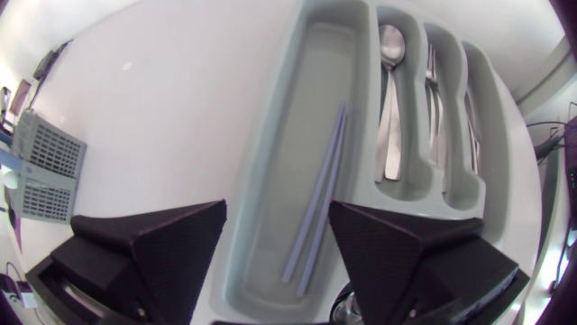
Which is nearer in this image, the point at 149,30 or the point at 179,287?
the point at 179,287

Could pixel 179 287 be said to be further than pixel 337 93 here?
No

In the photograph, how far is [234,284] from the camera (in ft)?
0.457

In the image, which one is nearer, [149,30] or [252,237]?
[252,237]

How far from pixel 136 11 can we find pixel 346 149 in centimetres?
59.9

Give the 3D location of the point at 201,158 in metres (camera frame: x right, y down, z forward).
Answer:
(-0.079, 0.006, 0.197)

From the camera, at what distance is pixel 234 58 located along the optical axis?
0.235 m

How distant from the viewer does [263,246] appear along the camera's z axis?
16.5cm

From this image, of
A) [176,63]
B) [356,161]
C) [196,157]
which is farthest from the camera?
[176,63]

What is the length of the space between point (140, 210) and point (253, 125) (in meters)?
0.165

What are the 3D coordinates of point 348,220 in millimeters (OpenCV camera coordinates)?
(31, 31, 85)

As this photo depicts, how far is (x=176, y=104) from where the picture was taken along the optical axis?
8.72 inches

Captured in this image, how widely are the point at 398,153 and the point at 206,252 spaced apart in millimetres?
183

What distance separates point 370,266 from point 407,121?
0.171m

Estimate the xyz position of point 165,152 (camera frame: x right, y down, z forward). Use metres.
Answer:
(-0.128, 0.000, 0.203)

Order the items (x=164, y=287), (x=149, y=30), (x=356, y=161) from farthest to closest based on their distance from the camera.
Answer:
1. (x=149, y=30)
2. (x=356, y=161)
3. (x=164, y=287)

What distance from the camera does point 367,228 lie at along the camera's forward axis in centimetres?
6.9

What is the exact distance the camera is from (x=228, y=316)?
120 mm

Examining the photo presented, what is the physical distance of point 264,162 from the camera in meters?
0.171

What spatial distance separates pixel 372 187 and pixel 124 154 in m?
0.275

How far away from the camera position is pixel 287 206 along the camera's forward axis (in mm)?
175

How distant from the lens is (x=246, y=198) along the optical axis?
140 mm

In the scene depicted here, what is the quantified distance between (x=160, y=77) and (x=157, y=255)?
271mm
